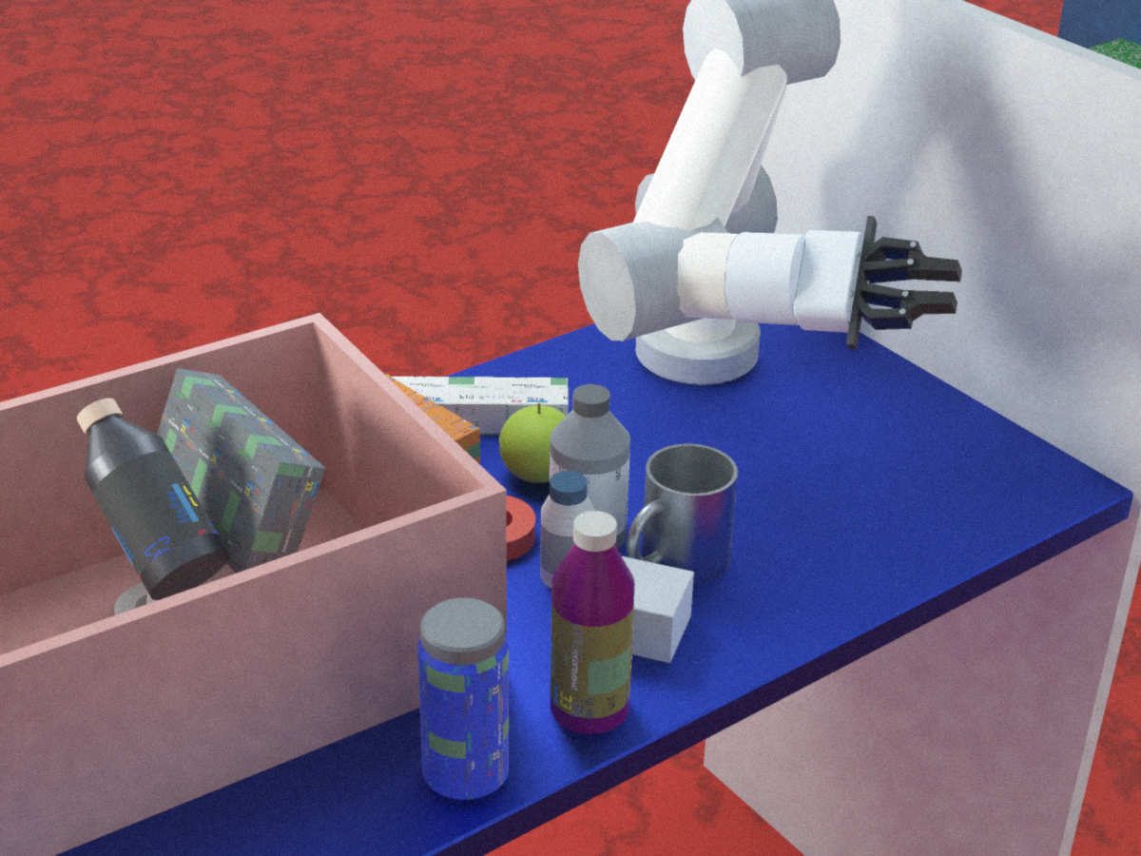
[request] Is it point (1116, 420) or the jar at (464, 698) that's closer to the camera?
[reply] the jar at (464, 698)
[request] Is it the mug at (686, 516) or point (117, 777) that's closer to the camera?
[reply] point (117, 777)
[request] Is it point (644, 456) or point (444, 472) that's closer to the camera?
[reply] point (444, 472)
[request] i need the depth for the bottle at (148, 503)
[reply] 4.1 ft
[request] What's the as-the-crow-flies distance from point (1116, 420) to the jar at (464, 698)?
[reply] 2.3 ft
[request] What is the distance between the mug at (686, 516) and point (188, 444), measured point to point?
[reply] 1.3 ft
